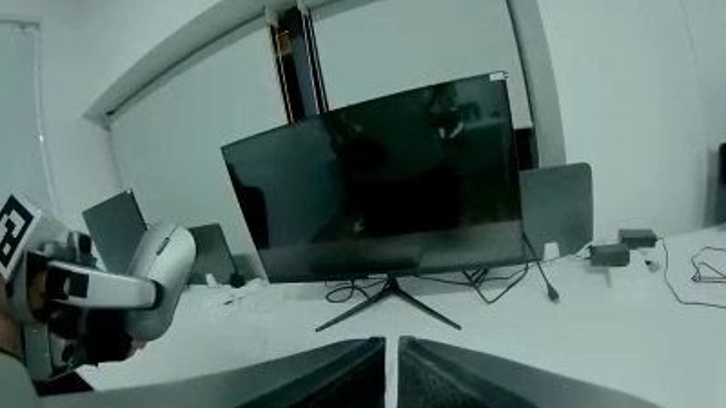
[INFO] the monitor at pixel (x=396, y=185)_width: 0.35 m.
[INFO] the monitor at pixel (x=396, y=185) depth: 0.51 m.
